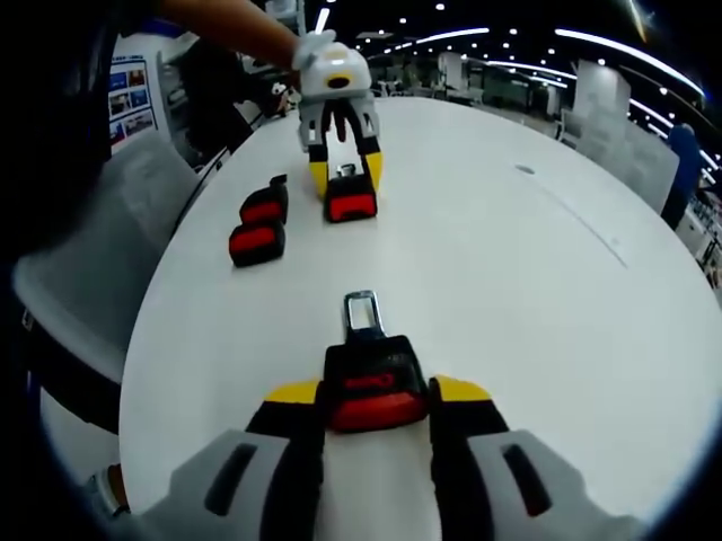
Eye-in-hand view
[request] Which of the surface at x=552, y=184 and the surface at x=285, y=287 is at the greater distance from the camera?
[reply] The surface at x=552, y=184 is further away.
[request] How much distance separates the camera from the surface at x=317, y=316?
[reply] The camera is 6.3 in from the surface at x=317, y=316.
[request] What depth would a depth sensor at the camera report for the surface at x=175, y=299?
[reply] Its depth is about 7.0 in.
